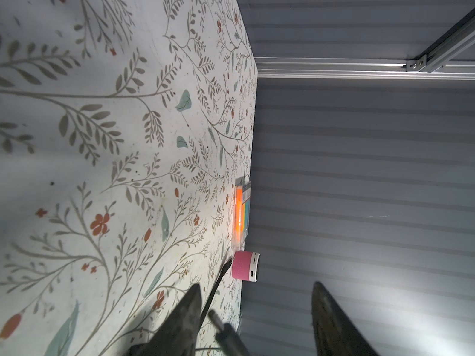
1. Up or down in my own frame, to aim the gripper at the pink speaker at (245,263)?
down
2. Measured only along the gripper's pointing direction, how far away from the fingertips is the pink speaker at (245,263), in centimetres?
approximately 27.4 centimetres
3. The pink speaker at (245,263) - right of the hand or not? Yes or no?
no
